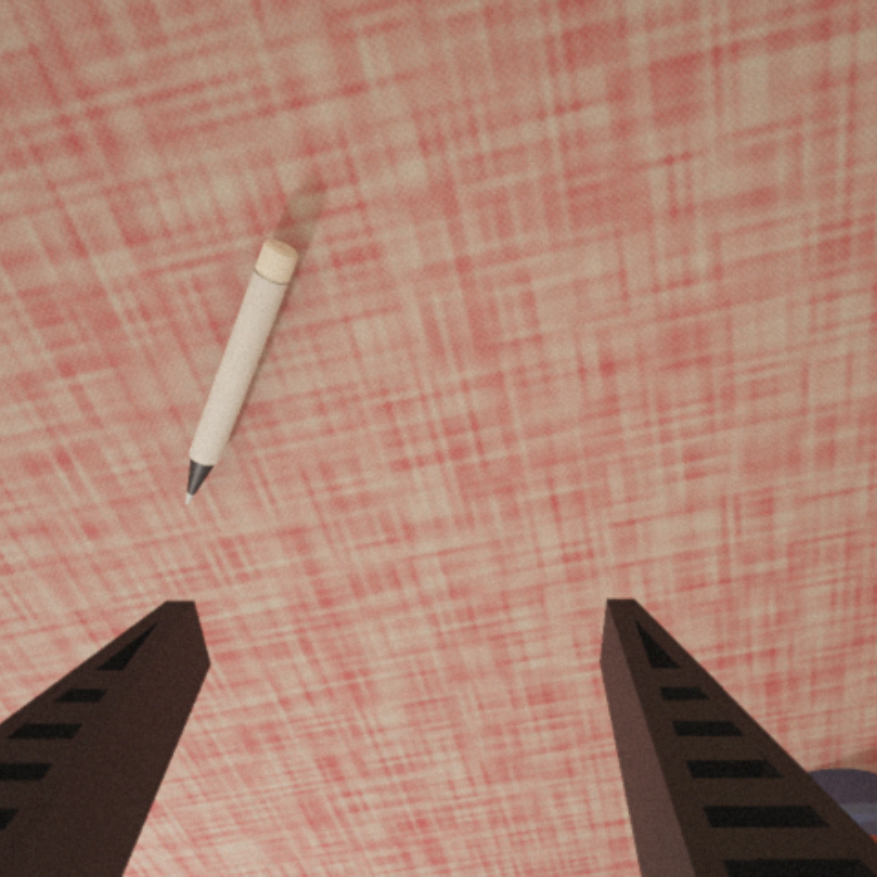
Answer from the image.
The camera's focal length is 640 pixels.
You're trying to reach the pen. Move left or right? Answer in a sentence.
=> Pretty sure it's left.
Would the gripper still be short of the pen after advancing 200 mm in the direction it points? True or false?
=> false
How much do the fingers need to go left or right to get in line with pixel 369,865? Tell me briefly.
=> 41 mm to the left or so.
Is the fingertip distance to pixel 444,490 shorter than 60 mm? True or false?
=> false
